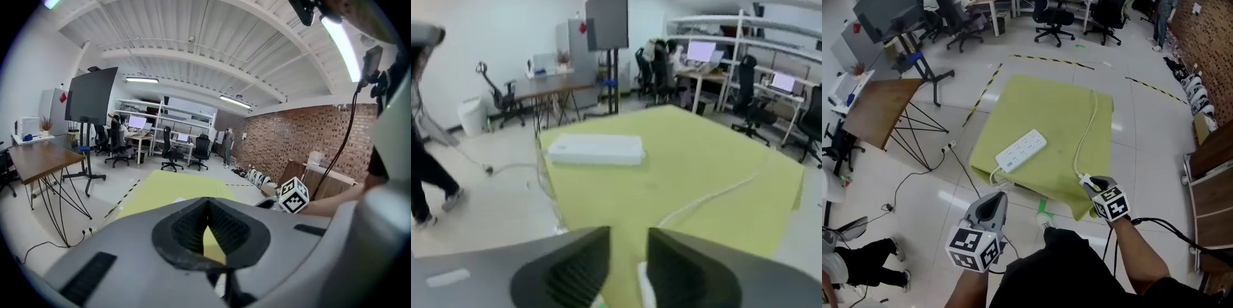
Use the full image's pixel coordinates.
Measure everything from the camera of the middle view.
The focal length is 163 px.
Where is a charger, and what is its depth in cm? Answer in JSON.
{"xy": [643, 286], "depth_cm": 15.5}
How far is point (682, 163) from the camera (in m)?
0.373
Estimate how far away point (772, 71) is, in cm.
195.0
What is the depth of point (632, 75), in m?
3.678
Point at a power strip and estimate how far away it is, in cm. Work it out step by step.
Position in the image: (598, 152)
Edge pixels: (547, 150), (643, 150)
Span in the image = 643 - 547 = 96 px
Real span: about 21.9 cm
Distance from the camera = focal length * real span / span in the image = 163 * 21.9 / 96 = 37.2 cm
